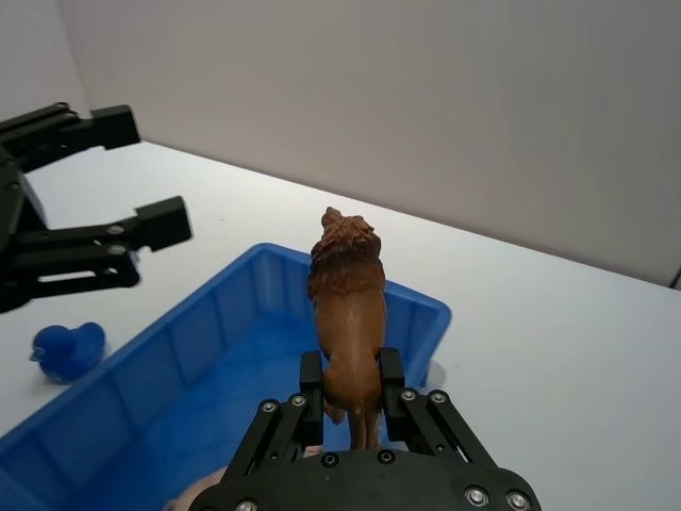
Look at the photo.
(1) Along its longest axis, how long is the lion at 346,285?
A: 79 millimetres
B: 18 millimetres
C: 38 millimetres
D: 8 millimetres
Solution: A
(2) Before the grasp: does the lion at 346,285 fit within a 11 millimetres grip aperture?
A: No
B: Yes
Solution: A
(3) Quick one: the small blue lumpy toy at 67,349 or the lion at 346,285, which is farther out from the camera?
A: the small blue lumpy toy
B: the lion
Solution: A
